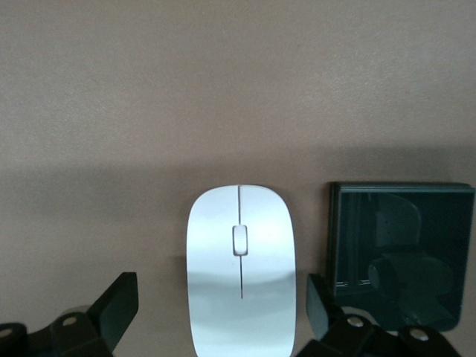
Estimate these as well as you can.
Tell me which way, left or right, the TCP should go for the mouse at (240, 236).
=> right
